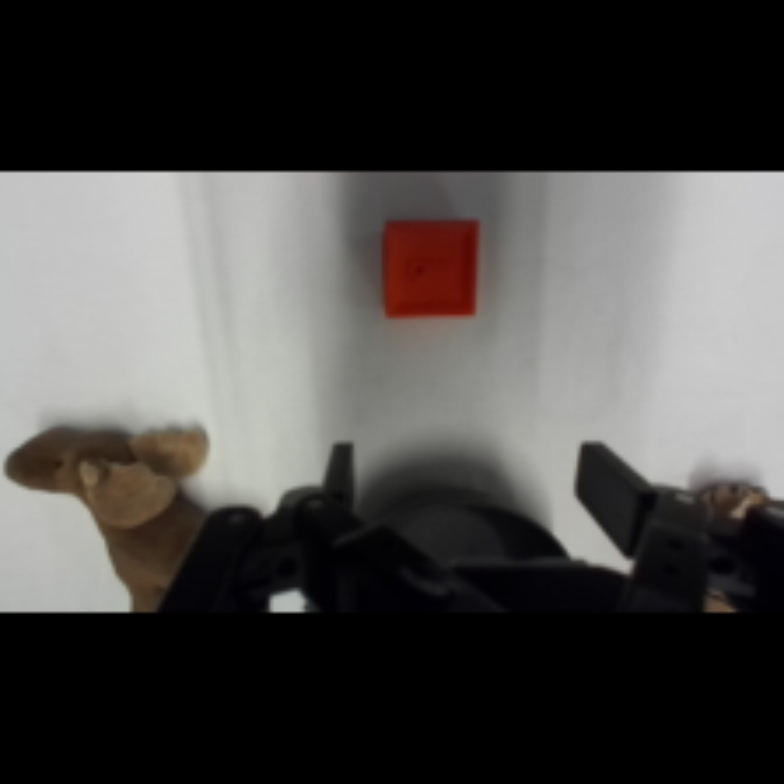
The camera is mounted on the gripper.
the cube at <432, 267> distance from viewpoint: 25.6 centimeters
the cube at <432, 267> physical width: 5.5 centimeters
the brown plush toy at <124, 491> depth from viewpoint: 28.4 centimeters
